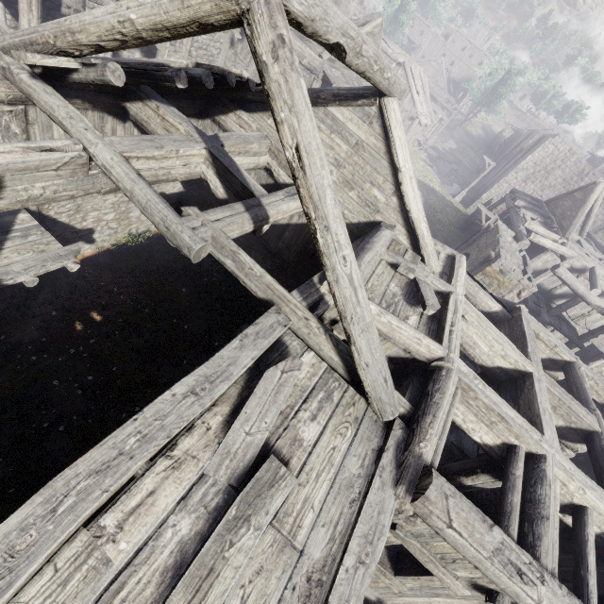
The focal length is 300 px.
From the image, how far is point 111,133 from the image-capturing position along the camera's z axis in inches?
294

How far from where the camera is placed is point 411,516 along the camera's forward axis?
384 centimetres

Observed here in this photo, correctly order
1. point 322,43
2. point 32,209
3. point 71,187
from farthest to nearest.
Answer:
point 32,209
point 71,187
point 322,43

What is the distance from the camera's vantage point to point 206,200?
1086cm

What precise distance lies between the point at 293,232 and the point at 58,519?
8324mm

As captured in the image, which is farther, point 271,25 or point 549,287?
point 549,287

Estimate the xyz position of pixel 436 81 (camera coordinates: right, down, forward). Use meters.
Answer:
(23.02, -37.72, 51.69)

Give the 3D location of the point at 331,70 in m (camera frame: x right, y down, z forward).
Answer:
(1.72, -13.40, 17.47)

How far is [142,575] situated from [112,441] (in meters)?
1.05

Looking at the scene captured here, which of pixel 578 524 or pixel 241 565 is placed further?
pixel 578 524

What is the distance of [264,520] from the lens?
2.90 meters

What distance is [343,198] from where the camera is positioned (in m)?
8.14

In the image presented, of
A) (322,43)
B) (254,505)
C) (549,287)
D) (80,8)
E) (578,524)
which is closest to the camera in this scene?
(254,505)

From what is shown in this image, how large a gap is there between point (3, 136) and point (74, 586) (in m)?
7.59

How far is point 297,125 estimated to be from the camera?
10.5 feet

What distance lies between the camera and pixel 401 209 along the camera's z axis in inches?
299

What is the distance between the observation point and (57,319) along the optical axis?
8227mm

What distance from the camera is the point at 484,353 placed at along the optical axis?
692 cm

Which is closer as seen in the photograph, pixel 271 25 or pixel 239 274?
pixel 271 25

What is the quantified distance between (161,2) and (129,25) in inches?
24.4

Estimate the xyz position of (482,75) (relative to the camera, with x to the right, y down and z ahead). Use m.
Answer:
(31.90, -39.90, 53.31)

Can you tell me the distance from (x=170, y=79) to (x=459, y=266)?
758 cm

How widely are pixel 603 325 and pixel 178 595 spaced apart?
23.2 m
